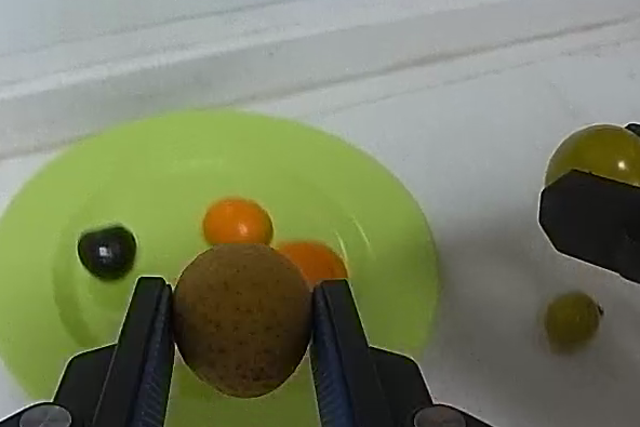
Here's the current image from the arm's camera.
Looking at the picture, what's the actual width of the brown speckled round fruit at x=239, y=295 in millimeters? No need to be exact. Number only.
23
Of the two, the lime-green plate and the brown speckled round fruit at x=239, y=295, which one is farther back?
lime-green plate
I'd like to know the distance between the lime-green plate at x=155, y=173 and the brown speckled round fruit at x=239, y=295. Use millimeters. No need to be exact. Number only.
263
